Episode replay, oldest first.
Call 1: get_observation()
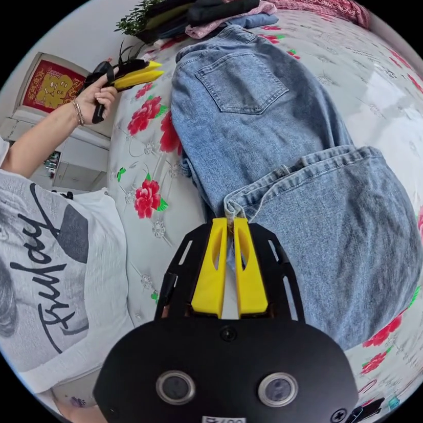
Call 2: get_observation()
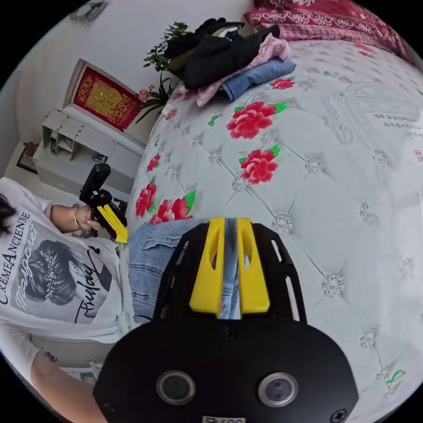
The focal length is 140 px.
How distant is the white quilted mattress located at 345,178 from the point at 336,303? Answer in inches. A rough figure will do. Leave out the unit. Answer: 7
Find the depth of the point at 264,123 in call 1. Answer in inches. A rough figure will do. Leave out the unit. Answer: 7
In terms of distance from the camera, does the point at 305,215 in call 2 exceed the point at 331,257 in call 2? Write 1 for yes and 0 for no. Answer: 1
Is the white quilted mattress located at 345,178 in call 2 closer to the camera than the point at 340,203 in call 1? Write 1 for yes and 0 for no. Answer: 0
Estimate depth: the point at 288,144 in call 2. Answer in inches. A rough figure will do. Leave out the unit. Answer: 8
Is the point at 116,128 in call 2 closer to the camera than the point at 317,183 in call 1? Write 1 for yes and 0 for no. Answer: 0
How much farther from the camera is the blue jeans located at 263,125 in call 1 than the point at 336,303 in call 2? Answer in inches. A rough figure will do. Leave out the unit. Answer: 2
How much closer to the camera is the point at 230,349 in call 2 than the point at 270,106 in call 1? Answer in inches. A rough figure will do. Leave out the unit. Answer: 5
